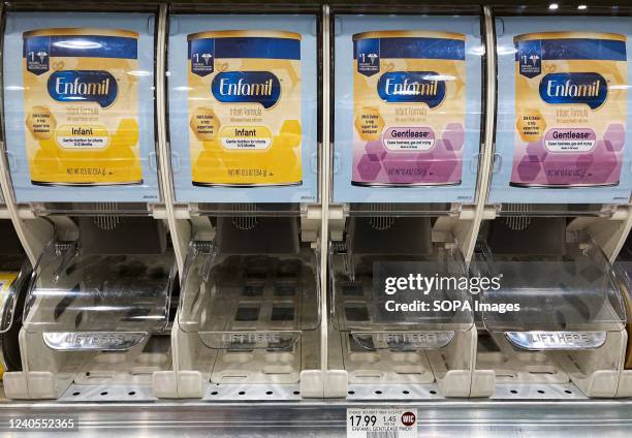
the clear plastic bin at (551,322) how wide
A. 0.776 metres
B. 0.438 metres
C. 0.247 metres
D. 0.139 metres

D

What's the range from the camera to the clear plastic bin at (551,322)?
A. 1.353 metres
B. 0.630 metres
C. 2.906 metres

B

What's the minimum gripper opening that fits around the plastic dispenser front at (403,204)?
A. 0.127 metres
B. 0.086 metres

A

